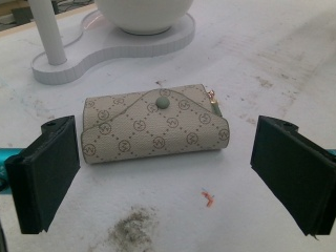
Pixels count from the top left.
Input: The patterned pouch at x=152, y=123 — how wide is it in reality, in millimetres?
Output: roughly 51 mm
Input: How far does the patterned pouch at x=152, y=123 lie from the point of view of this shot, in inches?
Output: 6.4 in or so.
